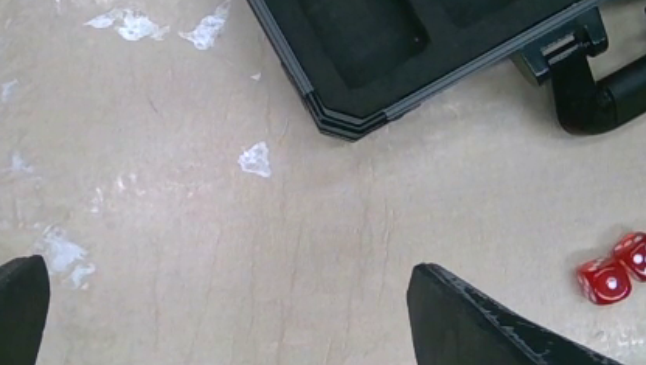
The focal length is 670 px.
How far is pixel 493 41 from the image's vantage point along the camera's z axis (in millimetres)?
284

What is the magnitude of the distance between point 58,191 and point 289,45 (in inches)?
5.78

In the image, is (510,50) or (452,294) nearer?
(452,294)

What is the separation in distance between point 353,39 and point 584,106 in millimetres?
109

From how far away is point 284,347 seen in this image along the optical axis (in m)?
0.340

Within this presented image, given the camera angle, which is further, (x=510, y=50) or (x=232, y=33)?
(x=232, y=33)

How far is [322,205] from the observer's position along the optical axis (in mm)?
338

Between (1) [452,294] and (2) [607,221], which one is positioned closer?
(1) [452,294]

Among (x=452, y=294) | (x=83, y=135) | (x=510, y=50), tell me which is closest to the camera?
(x=452, y=294)

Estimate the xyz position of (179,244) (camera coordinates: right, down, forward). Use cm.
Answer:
(-7.4, 3.2, 33.7)

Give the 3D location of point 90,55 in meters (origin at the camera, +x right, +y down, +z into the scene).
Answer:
(-0.119, -0.065, 0.333)

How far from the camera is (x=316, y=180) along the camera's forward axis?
0.338 metres

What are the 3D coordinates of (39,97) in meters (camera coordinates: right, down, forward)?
(-0.147, -0.044, 0.333)

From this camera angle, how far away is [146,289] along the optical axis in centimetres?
33.8

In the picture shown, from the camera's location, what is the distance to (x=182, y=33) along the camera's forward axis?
333 mm

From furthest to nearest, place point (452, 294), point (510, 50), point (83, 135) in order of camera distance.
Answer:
point (83, 135)
point (510, 50)
point (452, 294)

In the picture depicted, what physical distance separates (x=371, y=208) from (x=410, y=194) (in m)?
0.020

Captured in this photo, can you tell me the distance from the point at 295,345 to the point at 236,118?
118 mm

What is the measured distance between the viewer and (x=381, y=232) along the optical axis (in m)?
0.340

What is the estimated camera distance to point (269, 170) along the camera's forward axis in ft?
1.106

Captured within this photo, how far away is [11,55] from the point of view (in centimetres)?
33.1

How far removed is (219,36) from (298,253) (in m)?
0.117

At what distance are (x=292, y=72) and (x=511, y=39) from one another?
0.092 metres
